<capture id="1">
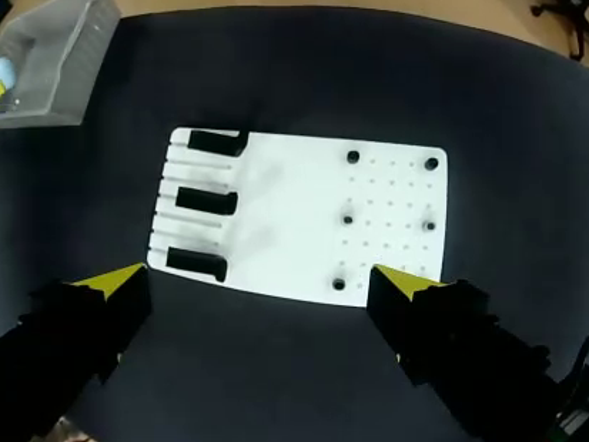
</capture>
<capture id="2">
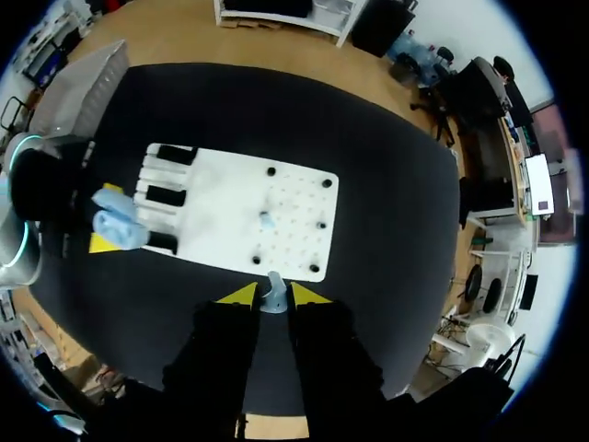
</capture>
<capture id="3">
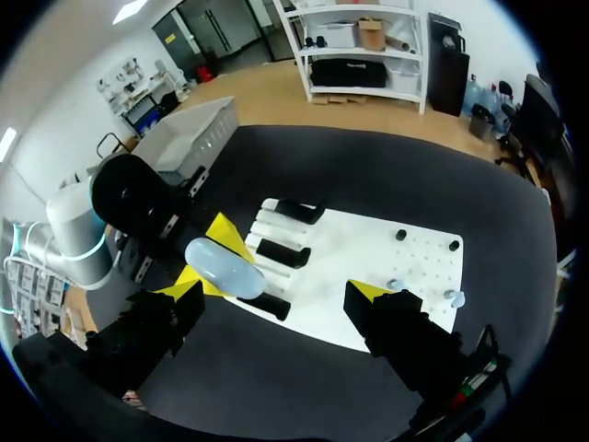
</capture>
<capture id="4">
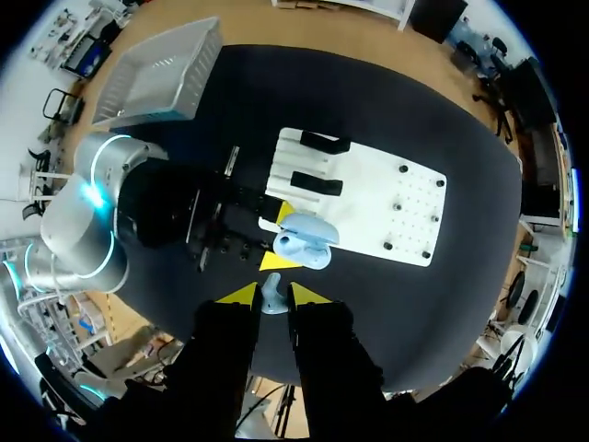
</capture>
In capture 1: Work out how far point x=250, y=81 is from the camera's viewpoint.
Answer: Around 0.313 m
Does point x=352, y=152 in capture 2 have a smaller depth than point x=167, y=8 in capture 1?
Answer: Yep
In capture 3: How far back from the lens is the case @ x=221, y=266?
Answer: Around 0.107 m
